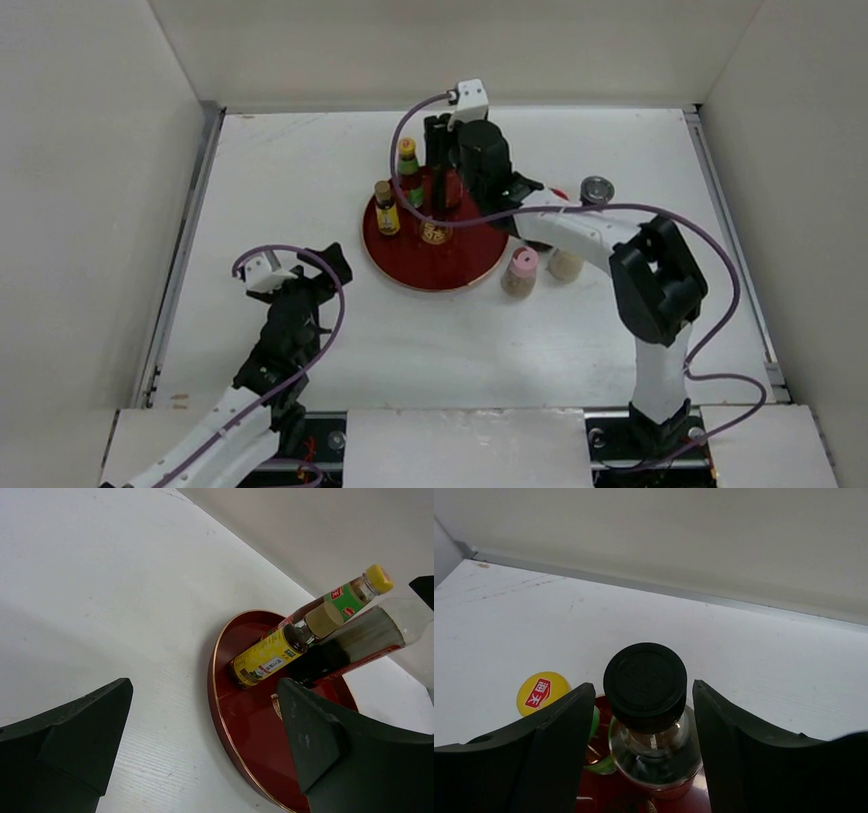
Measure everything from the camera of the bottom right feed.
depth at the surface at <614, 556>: 18.6 in.
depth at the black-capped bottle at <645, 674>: 4.4 in.
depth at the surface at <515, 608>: 18.5 in.
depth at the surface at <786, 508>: 12.2 in.
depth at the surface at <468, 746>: 2.4 in.
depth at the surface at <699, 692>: 5.2 in.
